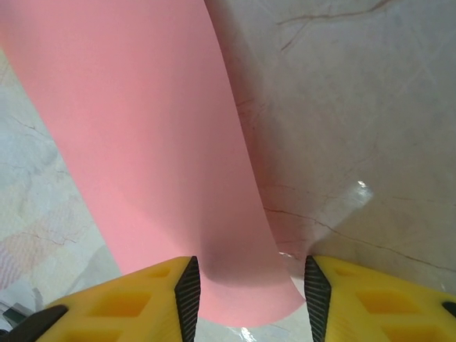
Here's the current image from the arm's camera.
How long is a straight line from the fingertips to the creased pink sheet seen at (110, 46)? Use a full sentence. Right now, the creased pink sheet is 3 in from the gripper tips.
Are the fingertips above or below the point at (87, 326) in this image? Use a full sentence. The fingertips appear above the point at (87, 326) in the image.
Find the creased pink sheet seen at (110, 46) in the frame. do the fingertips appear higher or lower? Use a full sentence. In the frame, the fingertips appear lower than the creased pink sheet seen at (110, 46).
